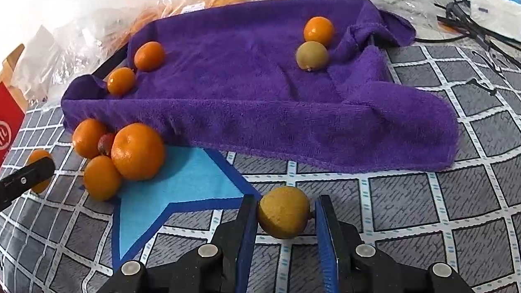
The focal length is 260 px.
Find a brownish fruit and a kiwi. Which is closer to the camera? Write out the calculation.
Brownish fruit: pixel (284, 206), depth ≈ 10.6 cm
Kiwi: pixel (312, 56), depth ≈ 20.2 cm
Depths: 10.6 < 20.2
Closer to the camera: brownish fruit
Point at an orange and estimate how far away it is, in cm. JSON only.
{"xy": [137, 149], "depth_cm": 15.3}
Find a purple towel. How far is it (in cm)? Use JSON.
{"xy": [229, 87], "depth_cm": 21.8}
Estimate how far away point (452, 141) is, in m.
0.13
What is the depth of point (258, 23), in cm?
30.0
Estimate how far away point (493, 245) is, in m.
0.09
